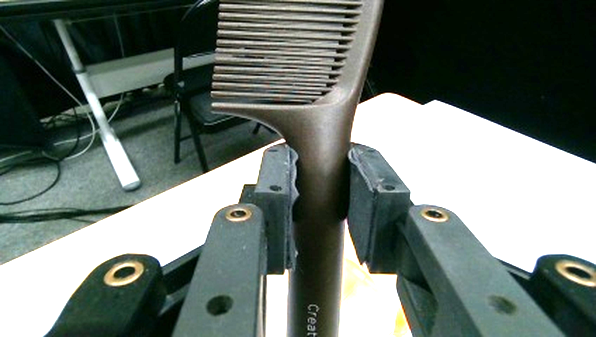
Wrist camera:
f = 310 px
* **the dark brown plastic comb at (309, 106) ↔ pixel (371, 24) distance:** 32 mm
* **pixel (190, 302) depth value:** 50 mm
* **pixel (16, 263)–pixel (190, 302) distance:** 385 mm
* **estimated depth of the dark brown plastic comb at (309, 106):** 97 mm
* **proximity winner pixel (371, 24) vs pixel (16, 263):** pixel (371, 24)
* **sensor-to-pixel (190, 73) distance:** 1154 mm
